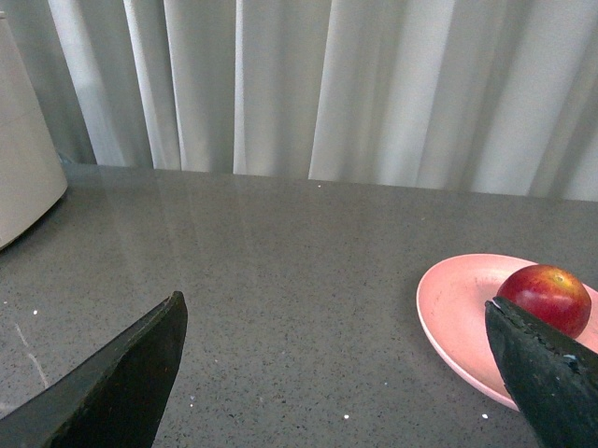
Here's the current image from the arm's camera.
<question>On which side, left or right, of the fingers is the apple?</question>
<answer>Right!</answer>
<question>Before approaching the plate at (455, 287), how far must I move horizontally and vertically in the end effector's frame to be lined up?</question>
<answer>Shift 186 millimeters right and 223 millimeters down.</answer>
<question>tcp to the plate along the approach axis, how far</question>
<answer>The plate is 286 millimeters ahead.</answer>
